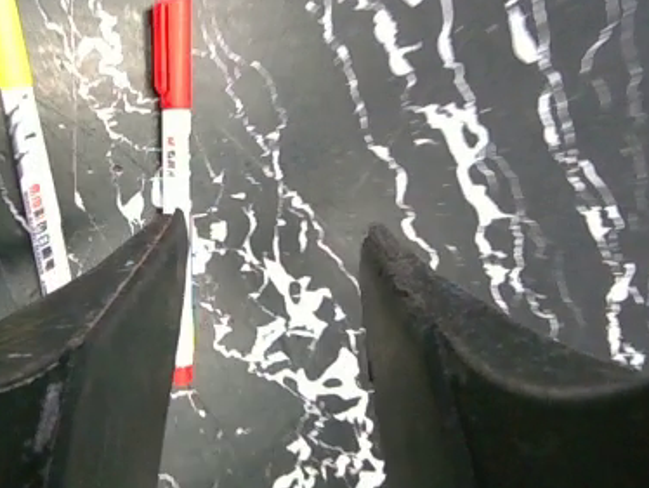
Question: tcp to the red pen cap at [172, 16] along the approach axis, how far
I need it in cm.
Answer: approx. 10.6 cm

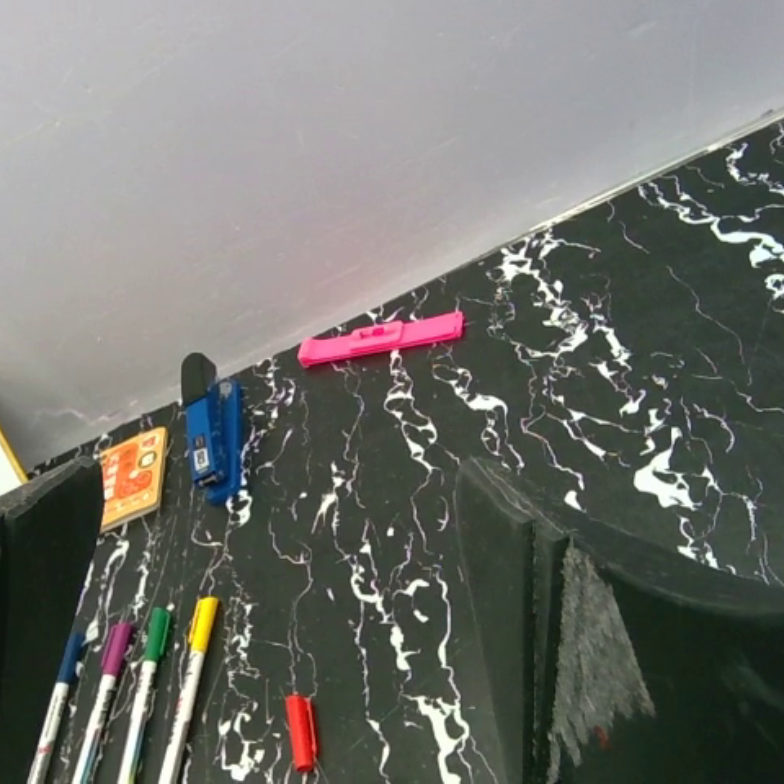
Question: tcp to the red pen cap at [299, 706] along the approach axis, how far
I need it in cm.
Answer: approx. 2.0 cm

